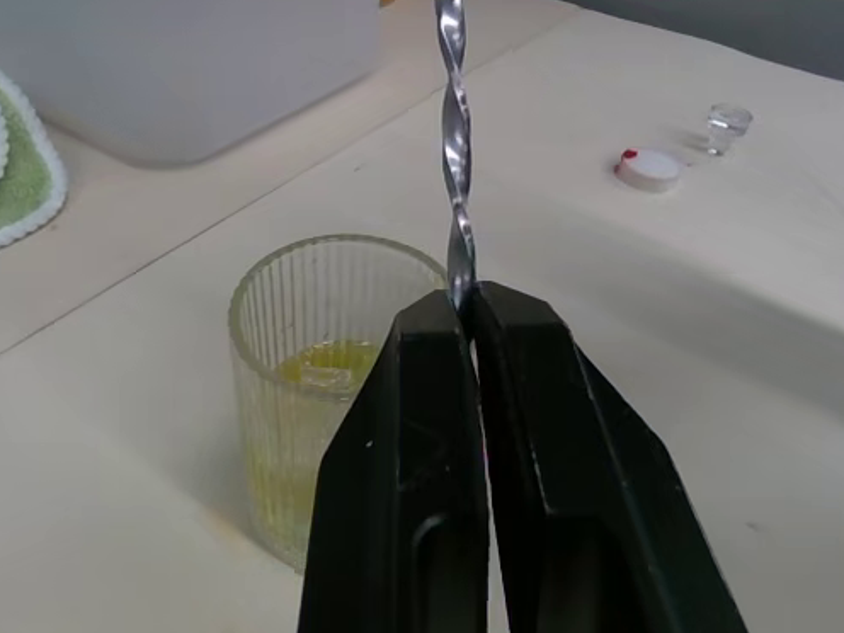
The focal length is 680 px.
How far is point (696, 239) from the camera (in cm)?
39.3
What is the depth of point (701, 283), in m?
0.361
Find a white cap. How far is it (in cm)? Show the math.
Position in the image: (645, 171)
Edge pixels: (615, 170), (681, 170)
Span in pixels = 681 - 615 = 66 px
True span ≈ 4.2 cm
Distance = focal length * true span / span in pixels = 680 * 4.2 / 66 = 43.3 cm
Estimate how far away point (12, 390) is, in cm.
27.4
